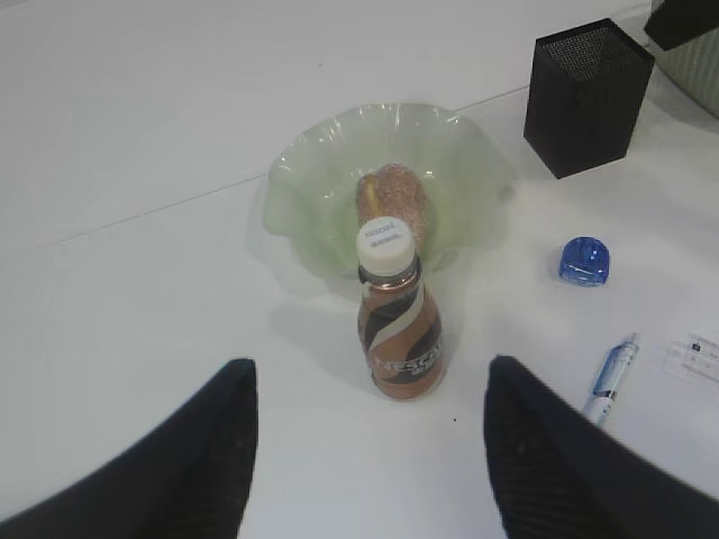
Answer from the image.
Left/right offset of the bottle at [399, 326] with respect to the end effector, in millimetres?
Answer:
20 to the right
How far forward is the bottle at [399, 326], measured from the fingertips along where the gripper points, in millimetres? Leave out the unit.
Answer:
197
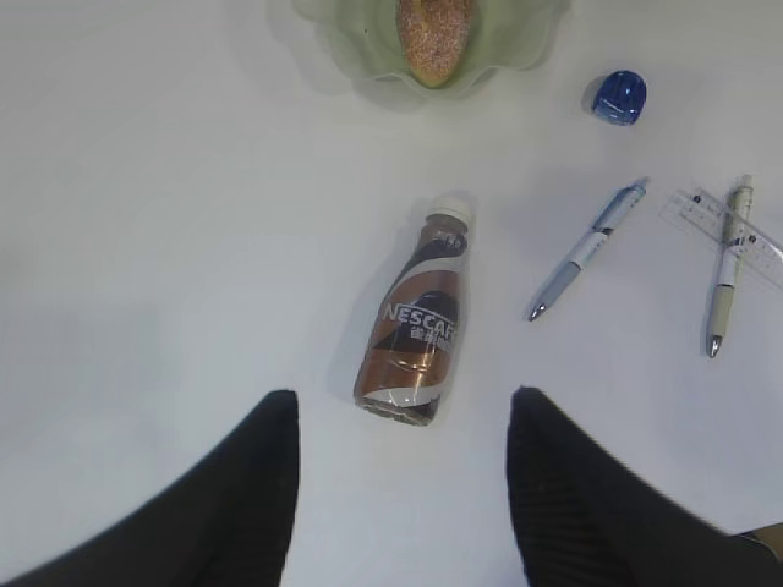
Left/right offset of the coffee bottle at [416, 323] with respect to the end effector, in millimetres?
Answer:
12 to the right
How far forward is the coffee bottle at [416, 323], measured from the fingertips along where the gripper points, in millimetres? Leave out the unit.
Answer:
256
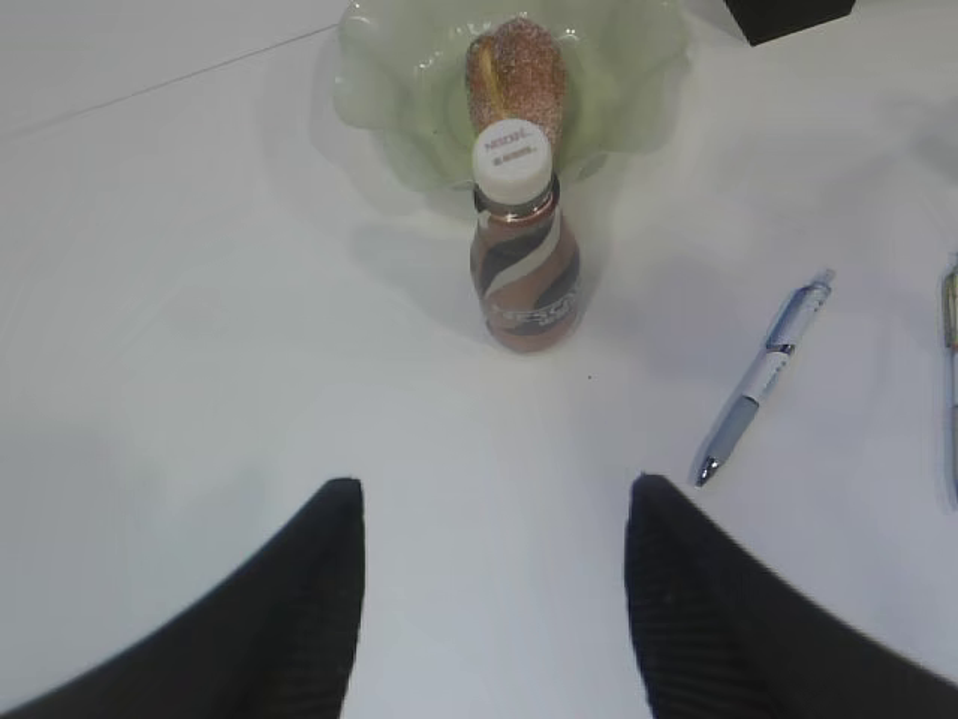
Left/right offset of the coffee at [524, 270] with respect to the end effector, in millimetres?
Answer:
17 to the right
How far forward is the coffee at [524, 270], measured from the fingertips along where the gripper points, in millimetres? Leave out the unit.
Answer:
232
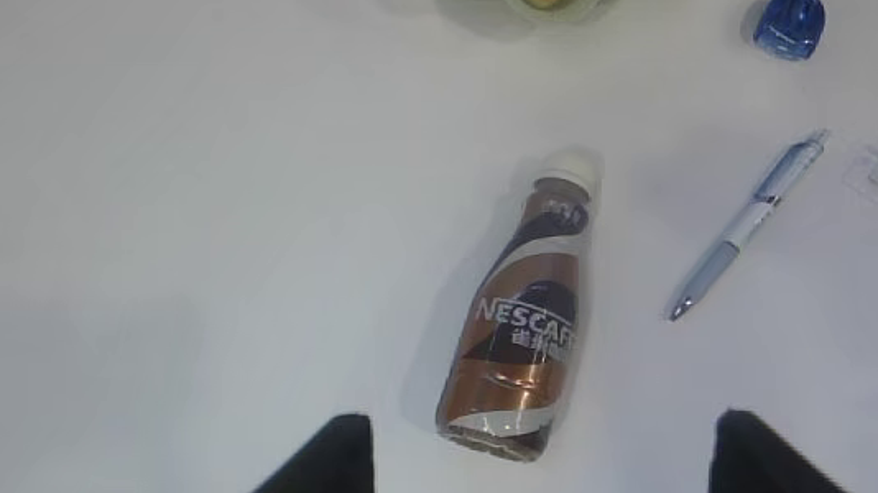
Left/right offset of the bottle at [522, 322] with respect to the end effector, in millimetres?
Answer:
7 to the left
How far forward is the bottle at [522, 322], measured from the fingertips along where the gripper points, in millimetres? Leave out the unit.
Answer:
256
